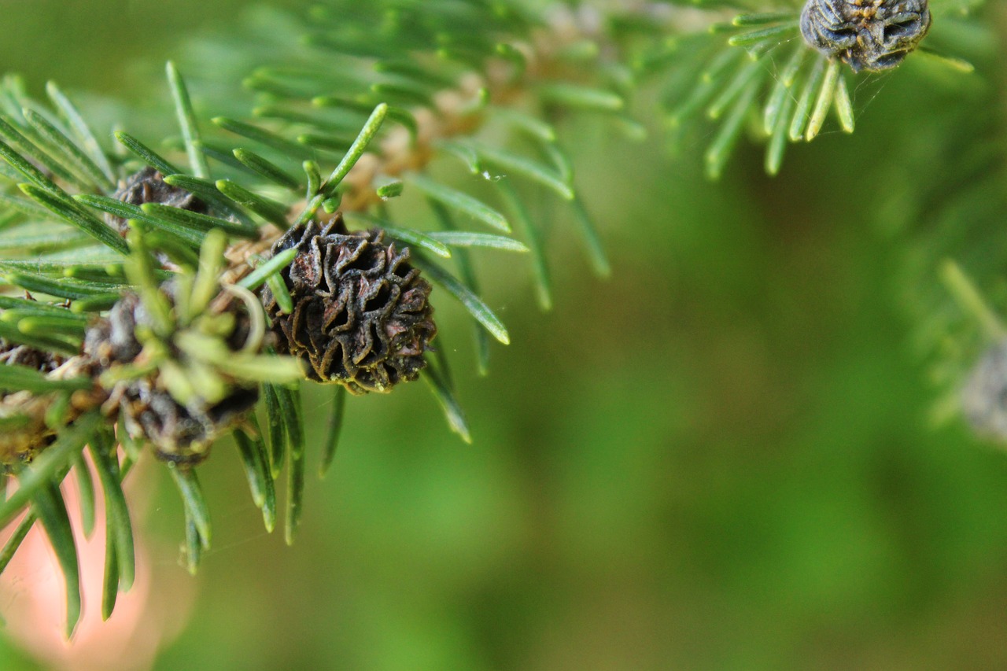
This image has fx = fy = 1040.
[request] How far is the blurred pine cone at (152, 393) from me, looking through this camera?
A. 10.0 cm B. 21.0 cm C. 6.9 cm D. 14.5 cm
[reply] A.
